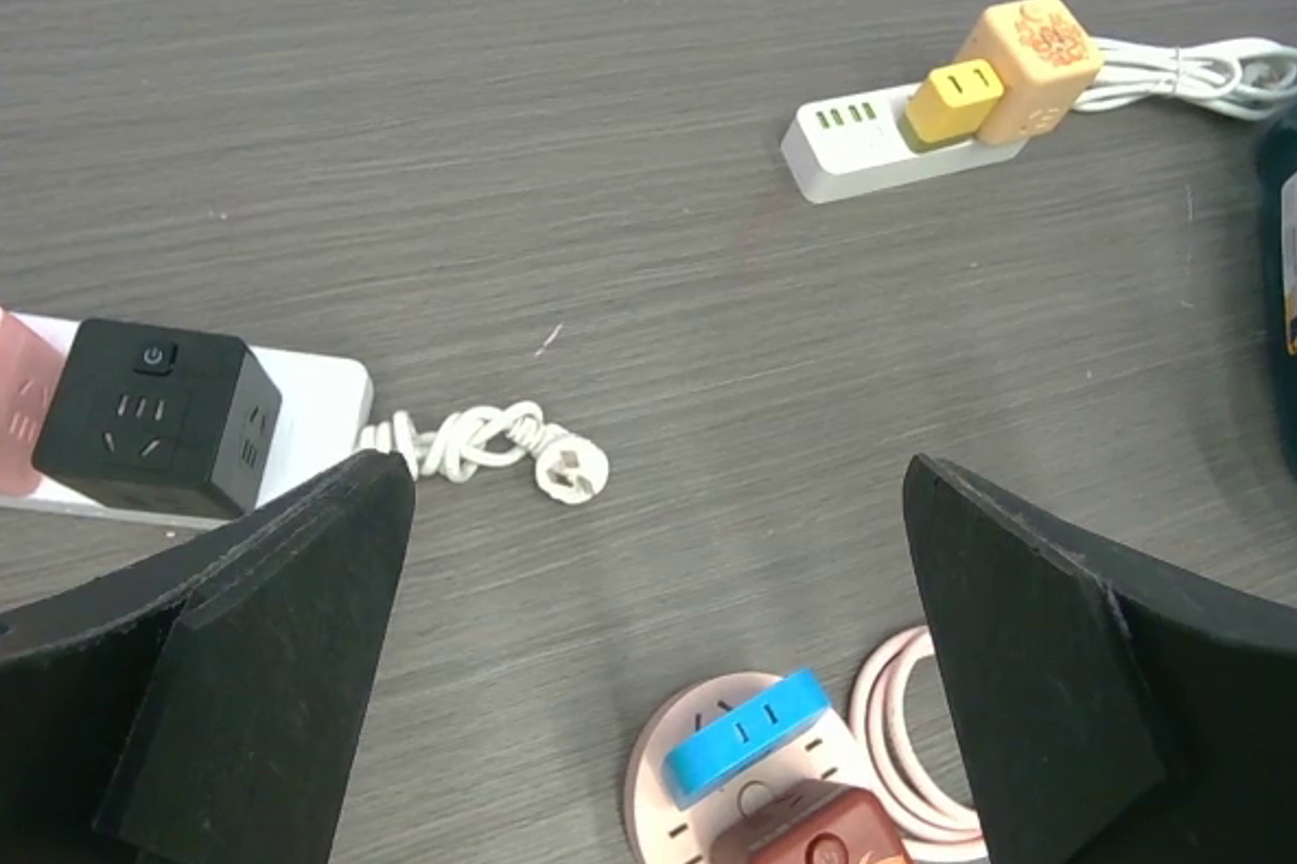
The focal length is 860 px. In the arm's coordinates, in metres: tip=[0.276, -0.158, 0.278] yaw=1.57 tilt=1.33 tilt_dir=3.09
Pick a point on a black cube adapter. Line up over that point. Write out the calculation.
Black cube adapter: pixel (160, 416)
Where the gripper would land: (555, 665)
Error right in the image ≈ -0.150 m
Error up in the image ≈ 0.070 m
Image right, in the arm's axes = (cos(yaw), sin(yaw)) = (cos(1.57), sin(1.57)) = (0.001, 1.000)
Image up, in the arm's axes = (-sin(yaw), cos(yaw)) = (-1.000, 0.001)
Move = error right * image right + error up * image up = -0.150 * (0.001, 1.000) + 0.070 * (-1.000, 0.001) = (-0.070, -0.150) m
Goal = tip + move = (0.276, -0.158) + (-0.070, -0.150) = (0.206, -0.308) m
Distance to move = sqrt((-0.070)^2 + (-0.150)^2) = 0.166 m
Lined up already (within 0.02 m)? 0.166 >= 0.02, so no
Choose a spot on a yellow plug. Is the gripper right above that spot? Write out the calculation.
Yellow plug: pixel (959, 101)
Where the gripper would land: (555, 665)
Error right in the image ≈ 0.194 m
Error up in the image ≈ 0.279 m
Image right, in the arm's axes = (cos(yaw), sin(yaw)) = (cos(1.57), sin(1.57)) = (0.001, 1.000)
Image up, in the arm's axes = (-sin(yaw), cos(yaw)) = (-1.000, 0.001)
Move = error right * image right + error up * image up = 0.194 * (0.001, 1.000) + 0.279 * (-1.000, 0.001) = (-0.279, 0.194) m
Goal = tip + move = (0.276, -0.158) + (-0.279, 0.194) = (-0.003, 0.036) m
Distance to move = sqrt((-0.279)^2 + 0.194^2) = 0.340 m
Lined up (within 0.02 m)? 0.340 >= 0.02, so no
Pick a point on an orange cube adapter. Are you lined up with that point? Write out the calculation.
Orange cube adapter: pixel (1026, 57)
Where the gripper would land: (555, 665)
Error right in the image ≈ 0.227 m
Error up in the image ≈ 0.298 m
Image right, in the arm's axes = (cos(yaw), sin(yaw)) = (cos(1.57), sin(1.57)) = (0.001, 1.000)
Image up, in the arm's axes = (-sin(yaw), cos(yaw)) = (-1.000, 0.001)
Move = error right * image right + error up * image up = 0.227 * (0.001, 1.000) + 0.298 * (-1.000, 0.001) = (-0.298, 0.227) m
Goal = tip + move = (0.276, -0.158) + (-0.298, 0.227) = (-0.022, 0.069) m
Distance to move = sqrt((-0.298)^2 + 0.227^2) = 0.375 m
Lined up (within 0.02 m)? 0.375 >= 0.02, so no
